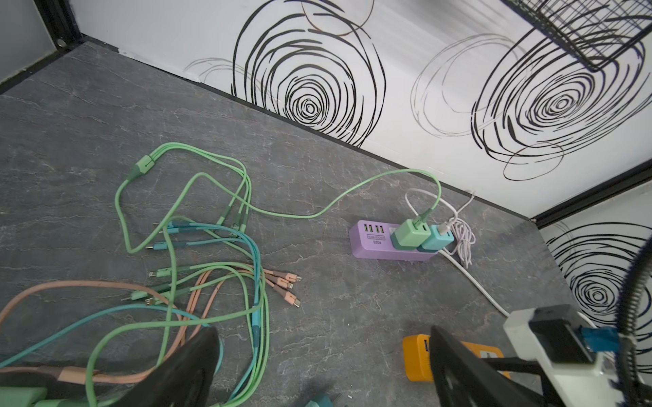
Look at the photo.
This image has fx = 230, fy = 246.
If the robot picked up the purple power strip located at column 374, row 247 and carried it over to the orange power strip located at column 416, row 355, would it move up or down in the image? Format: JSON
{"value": "down"}

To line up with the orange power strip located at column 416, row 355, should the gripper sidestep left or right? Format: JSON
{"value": "right"}

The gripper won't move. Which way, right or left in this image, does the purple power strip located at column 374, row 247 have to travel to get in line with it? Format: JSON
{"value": "left"}

